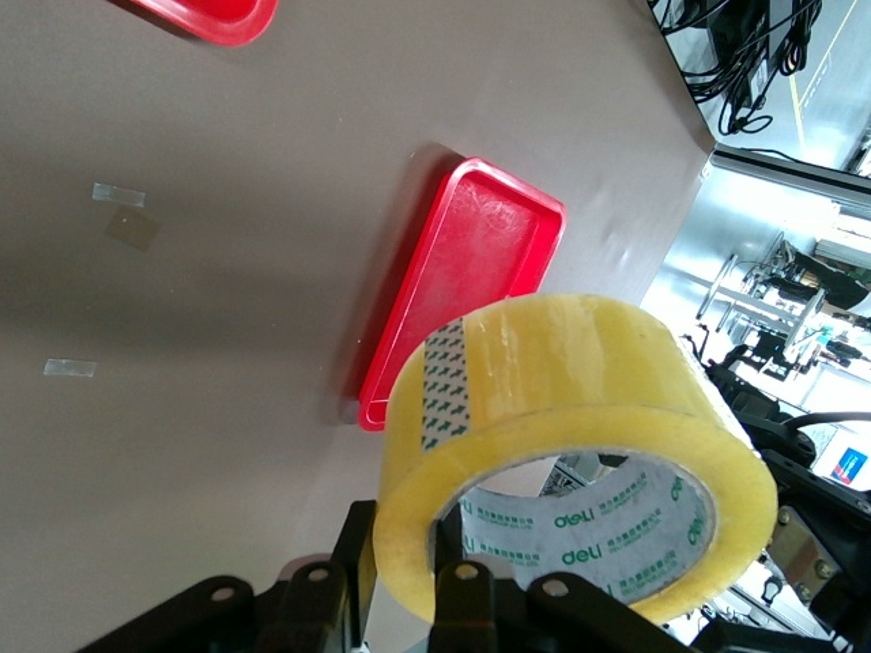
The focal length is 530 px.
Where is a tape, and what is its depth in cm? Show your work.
Location: (536, 377)
Edge pixels: (384, 455), (761, 461)
Size in the image = √((761 - 384)² + (461 - 455)²) = 377 px
Physical size ≈ 9.3 cm
Distance from the camera = focal length × physical size / size in the image = 530 × 9.3 / 377 = 13.1 cm
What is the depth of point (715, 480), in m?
0.128
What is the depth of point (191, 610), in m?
0.104
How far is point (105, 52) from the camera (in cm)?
31.6
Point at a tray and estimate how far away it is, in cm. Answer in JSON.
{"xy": [491, 234], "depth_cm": 68.0}
